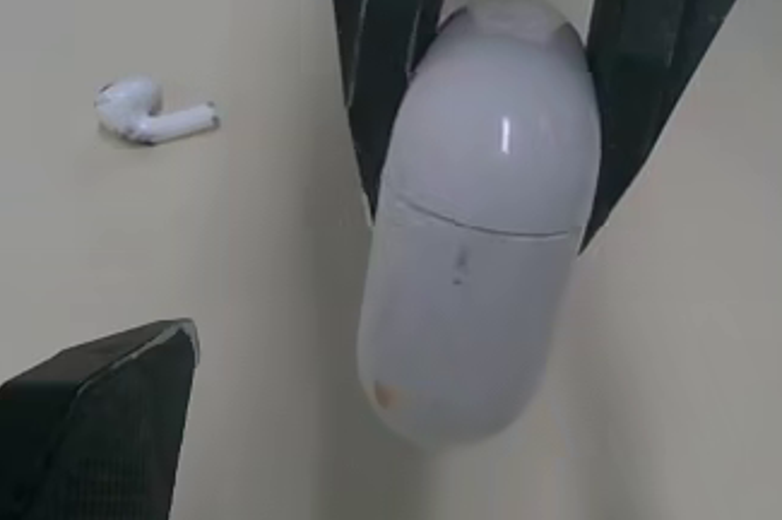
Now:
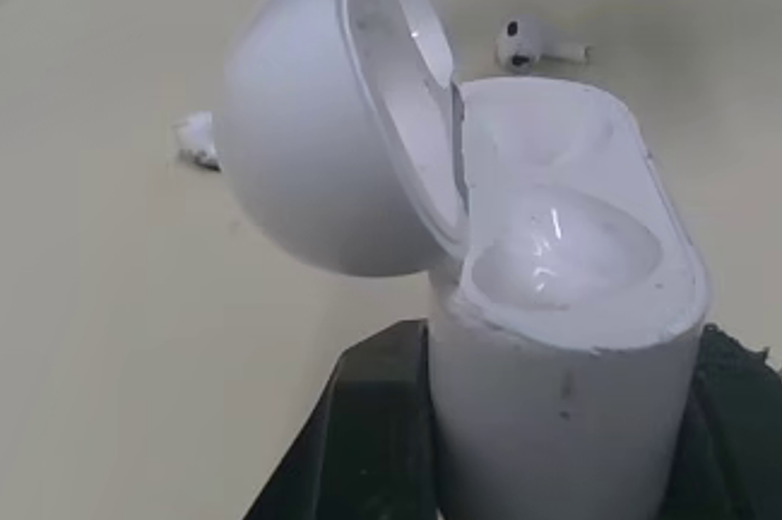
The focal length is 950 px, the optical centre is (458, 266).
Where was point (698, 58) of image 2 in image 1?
out of view
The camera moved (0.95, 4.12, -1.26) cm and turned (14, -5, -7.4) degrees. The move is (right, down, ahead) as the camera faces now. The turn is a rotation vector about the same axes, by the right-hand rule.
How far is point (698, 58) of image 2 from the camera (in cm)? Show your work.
Match in image 1: out of view, so can't triangulate
Estimated depth ≈ 29.8 cm
